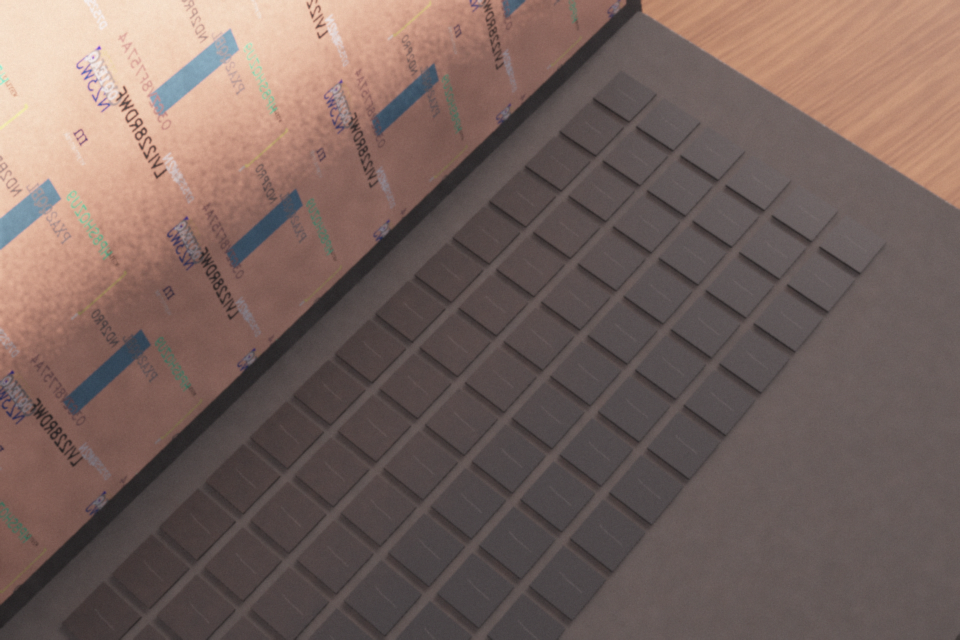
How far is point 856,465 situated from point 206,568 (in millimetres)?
197

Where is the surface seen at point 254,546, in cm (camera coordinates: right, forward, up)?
(-6.6, 40.5, -6.7)

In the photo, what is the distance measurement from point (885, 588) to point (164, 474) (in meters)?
0.216

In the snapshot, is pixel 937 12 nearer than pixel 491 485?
No

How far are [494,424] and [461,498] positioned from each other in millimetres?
27

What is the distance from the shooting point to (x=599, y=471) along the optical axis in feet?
1.367

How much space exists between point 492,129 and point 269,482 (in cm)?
14.2

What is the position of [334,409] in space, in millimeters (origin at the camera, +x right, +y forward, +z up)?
(-45, 426, -28)

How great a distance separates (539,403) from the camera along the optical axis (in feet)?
1.403

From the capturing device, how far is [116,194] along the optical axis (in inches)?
13.85

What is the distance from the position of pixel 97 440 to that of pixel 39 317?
0.051 meters

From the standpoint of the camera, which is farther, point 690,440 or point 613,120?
point 613,120

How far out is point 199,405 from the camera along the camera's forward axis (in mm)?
415

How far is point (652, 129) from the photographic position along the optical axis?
0.478m

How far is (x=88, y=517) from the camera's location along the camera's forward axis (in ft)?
1.312

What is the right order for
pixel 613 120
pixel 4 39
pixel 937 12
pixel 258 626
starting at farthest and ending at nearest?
pixel 937 12, pixel 613 120, pixel 258 626, pixel 4 39

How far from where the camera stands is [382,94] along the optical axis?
1.360 ft

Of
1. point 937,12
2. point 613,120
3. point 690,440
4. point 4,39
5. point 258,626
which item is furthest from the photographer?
point 937,12

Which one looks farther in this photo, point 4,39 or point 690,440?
point 690,440

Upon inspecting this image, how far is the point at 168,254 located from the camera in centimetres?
37.6

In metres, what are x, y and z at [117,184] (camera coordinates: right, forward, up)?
(-0.092, 0.350, 0.034)

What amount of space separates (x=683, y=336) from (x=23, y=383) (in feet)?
0.660

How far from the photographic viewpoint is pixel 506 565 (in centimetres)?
40.2
